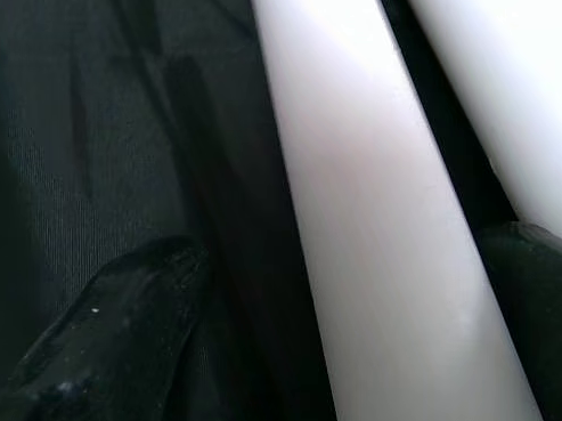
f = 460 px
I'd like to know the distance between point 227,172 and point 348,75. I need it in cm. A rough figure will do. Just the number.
4
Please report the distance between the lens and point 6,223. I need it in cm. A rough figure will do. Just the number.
11
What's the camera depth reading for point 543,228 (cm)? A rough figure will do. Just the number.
9
